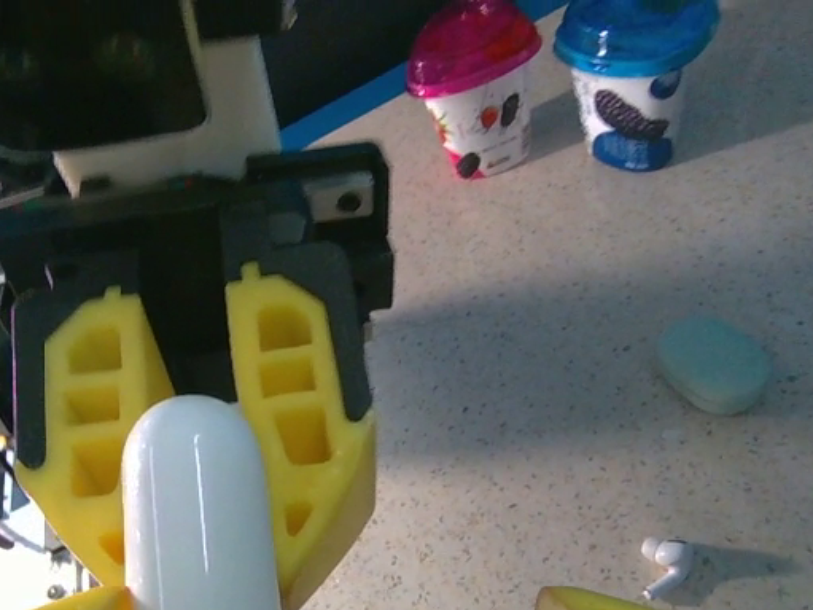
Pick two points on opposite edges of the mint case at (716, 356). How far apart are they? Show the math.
Actual size: about 4.8 cm
Edge pixels: (687, 402), (734, 328)
Apparent size = sqrt((734 - 687)^2 + (402 - 328)^2) = 88 px
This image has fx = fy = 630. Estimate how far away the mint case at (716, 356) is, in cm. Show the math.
Distance from the camera = focal length * actual size / apparent size = 630 * 4.8 / 88 = 34.4 cm
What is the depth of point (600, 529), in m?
0.331
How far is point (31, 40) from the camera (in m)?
0.096
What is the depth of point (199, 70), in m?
0.109
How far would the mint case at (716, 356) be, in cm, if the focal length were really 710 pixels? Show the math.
Distance from the camera = focal length * actual size / apparent size = 710 * 4.8 / 88 = 38.7 cm
